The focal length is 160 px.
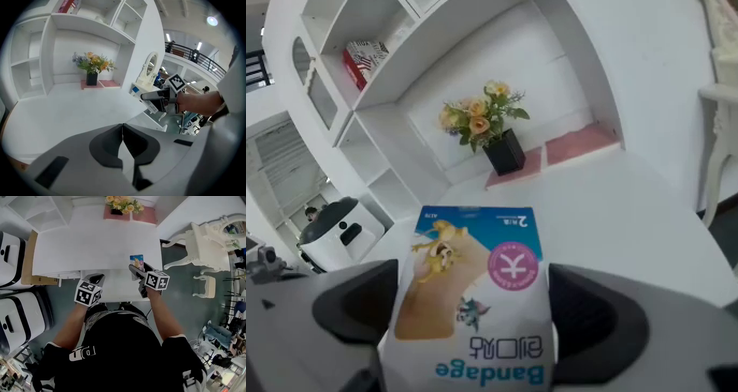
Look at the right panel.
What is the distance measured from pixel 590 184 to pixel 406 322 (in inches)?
14.49

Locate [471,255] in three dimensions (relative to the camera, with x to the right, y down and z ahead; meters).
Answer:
(-0.011, 0.034, 0.089)

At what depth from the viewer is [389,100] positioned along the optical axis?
0.56 m

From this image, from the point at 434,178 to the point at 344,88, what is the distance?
548 mm

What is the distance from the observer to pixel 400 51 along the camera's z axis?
30.5 centimetres

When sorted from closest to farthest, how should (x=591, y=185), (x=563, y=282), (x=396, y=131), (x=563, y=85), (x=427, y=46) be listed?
(x=563, y=282)
(x=591, y=185)
(x=427, y=46)
(x=563, y=85)
(x=396, y=131)

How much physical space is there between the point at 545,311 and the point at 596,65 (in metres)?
0.45

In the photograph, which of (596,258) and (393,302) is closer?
(393,302)

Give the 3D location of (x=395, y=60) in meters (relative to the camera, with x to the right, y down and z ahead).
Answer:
(-0.276, -0.399, 0.332)

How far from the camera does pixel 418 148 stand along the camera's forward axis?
2.228 feet

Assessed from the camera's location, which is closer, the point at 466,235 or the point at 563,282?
the point at 563,282

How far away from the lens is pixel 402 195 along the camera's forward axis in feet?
2.74

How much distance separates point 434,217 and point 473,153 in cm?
63.8

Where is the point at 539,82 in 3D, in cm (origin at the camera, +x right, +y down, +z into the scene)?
(17.4, -38.8, 48.3)

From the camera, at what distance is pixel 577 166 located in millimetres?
392

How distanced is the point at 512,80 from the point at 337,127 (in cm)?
74.1

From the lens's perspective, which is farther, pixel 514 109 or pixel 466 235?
pixel 514 109

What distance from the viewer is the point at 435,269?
0.08 meters

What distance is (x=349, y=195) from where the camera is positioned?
1228 mm

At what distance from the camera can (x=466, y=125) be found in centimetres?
35.0

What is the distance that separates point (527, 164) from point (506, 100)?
25.6 centimetres

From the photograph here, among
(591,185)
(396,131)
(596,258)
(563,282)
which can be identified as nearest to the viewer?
(563,282)

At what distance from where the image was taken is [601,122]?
43.1 cm
